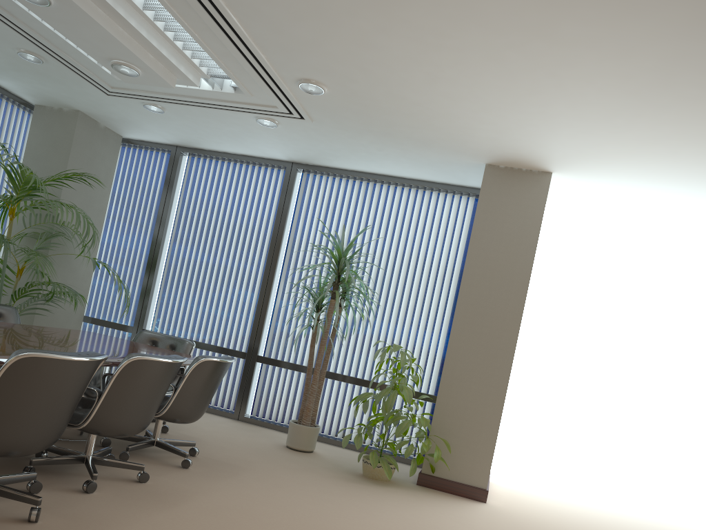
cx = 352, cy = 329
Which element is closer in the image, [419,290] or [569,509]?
[569,509]

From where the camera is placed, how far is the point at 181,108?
19.4 feet

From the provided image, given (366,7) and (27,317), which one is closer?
(366,7)

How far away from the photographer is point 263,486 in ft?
14.7

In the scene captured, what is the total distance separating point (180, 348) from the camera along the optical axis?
5.79m

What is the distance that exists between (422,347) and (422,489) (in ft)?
5.72

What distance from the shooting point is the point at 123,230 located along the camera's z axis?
7659mm

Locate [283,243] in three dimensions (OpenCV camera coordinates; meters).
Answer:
(-0.81, -1.00, 7.04)

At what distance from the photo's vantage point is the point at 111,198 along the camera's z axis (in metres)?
7.73

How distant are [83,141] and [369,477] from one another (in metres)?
4.93

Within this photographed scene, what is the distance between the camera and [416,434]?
5403 millimetres

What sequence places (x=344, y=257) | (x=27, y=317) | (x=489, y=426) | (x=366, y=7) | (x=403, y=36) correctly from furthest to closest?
(x=27, y=317), (x=344, y=257), (x=489, y=426), (x=403, y=36), (x=366, y=7)

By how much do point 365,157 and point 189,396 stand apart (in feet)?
10.4

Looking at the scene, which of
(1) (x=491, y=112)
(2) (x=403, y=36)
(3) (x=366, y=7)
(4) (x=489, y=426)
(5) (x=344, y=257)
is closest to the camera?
(3) (x=366, y=7)

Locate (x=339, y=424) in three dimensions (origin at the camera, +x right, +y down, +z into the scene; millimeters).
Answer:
(-152, 1070, 6853)

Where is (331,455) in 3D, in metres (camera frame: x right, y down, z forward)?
(-0.22, 1.27, 6.11)

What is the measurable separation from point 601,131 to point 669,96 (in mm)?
720

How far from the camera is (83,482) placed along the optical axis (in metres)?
3.72

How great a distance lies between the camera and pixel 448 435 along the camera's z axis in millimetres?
5580

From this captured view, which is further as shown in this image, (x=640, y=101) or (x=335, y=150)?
(x=335, y=150)

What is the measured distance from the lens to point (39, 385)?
2.81m

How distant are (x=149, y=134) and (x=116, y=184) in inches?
38.6

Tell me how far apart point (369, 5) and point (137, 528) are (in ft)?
10.2
